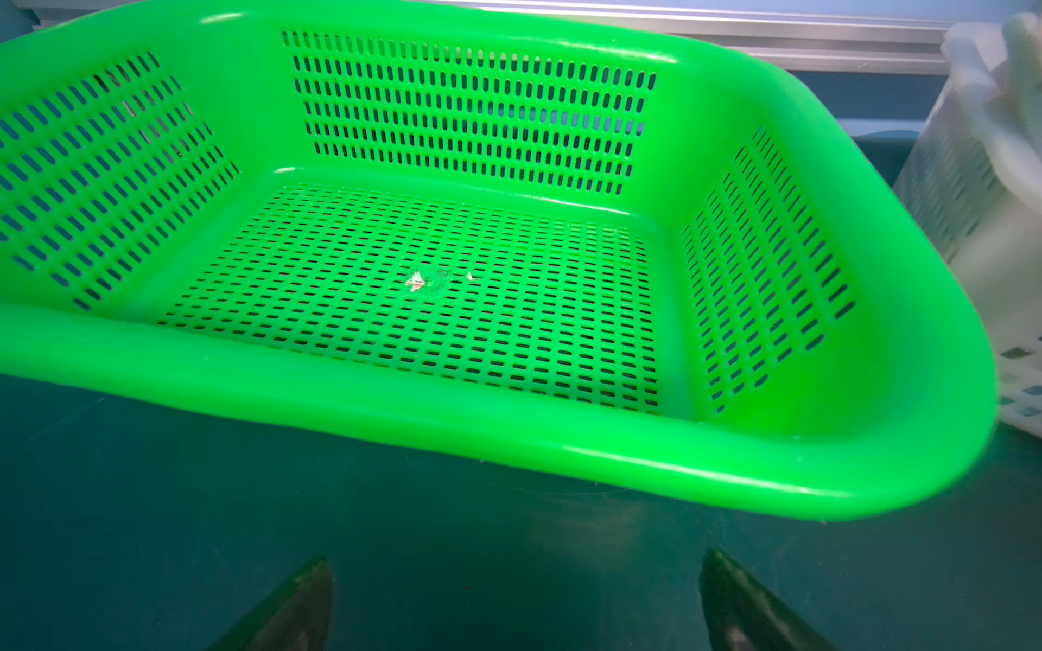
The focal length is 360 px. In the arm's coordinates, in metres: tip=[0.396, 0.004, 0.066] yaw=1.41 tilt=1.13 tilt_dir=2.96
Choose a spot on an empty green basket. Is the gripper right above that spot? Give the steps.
Empty green basket: at (507, 428)
Where the gripper would land: (506, 584)
Offset right in the picture ~ -0.003 m
Offset up in the picture ~ 0.022 m
Picture right, in the arm's axes = (cos(yaw), sin(yaw)) = (cos(1.41), sin(1.41)) = (0.160, 0.987)
Picture up, in the arm's axes = (-sin(yaw), cos(yaw)) = (-0.987, 0.160)
Move = offset right * picture right + offset up * picture up = -0.003 * (0.160, 0.987) + 0.022 * (-0.987, 0.160) = (-0.022, 0.001) m
Goal = tip + move = (0.396, 0.004) + (-0.022, 0.001) = (0.374, 0.005) m
Length of the move = sqrt((-0.022)**2 + 0.001**2) = 0.022 m
Lined up (within 0.02 m)? 0.022 >= 0.02, so no
